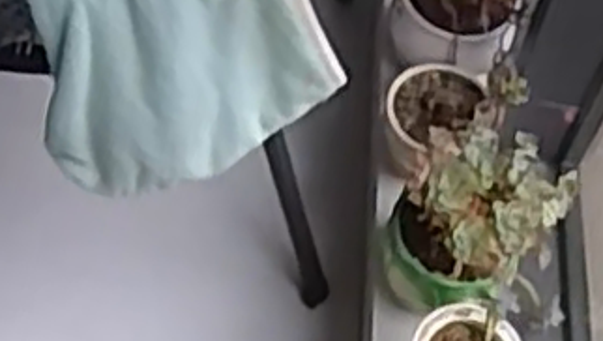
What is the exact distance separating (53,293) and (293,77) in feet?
2.036

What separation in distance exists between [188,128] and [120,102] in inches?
2.94

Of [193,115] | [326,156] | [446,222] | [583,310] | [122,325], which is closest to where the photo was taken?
[193,115]

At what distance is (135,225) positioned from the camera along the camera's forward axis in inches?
56.21

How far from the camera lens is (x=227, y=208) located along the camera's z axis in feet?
4.607

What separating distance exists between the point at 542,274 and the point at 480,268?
0.104 metres

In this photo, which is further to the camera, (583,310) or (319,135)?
(319,135)

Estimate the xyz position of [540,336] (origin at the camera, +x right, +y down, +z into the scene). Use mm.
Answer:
(248, 172, 1190)

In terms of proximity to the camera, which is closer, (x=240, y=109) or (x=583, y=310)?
(x=240, y=109)

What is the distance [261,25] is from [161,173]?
16.3 centimetres

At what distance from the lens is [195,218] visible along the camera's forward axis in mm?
1413

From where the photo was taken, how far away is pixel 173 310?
1387mm

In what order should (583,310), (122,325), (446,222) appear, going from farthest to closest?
(122,325), (583,310), (446,222)

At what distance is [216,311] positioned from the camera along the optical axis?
4.528 feet

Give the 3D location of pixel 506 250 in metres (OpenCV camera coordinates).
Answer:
(0.194, 0.075, 1.082)

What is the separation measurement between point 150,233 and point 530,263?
497 mm

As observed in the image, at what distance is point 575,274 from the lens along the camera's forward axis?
3.903 feet

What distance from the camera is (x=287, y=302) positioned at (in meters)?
1.368

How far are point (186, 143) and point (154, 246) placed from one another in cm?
52.5

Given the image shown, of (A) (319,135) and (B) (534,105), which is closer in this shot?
(B) (534,105)

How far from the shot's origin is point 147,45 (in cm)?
81.4

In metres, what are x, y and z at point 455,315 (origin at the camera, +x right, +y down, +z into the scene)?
(0.148, 0.139, 1.094)

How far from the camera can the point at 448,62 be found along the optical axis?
1.291 m
